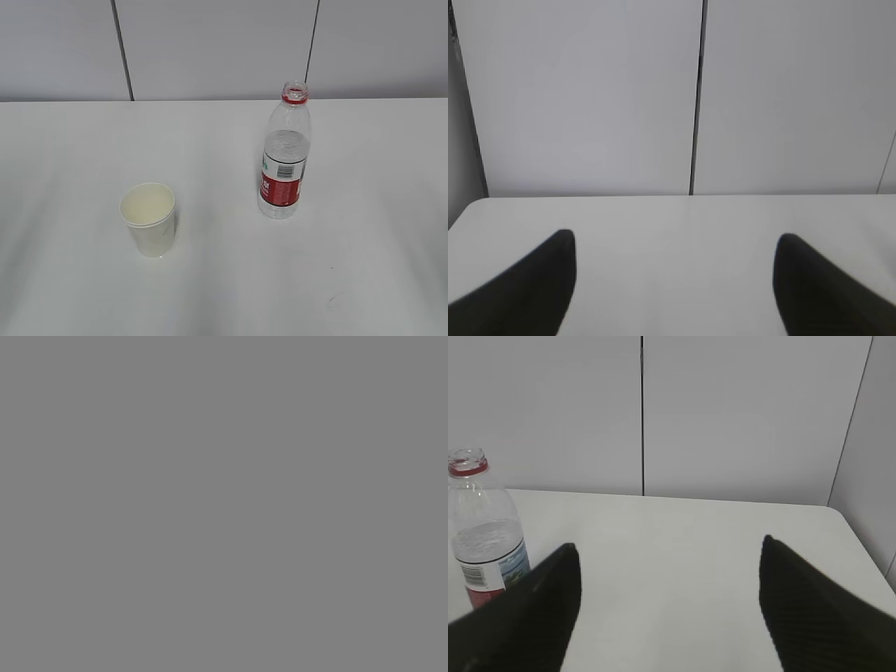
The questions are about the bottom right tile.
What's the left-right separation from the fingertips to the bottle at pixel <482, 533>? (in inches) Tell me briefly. Something like 6.9 inches to the left.
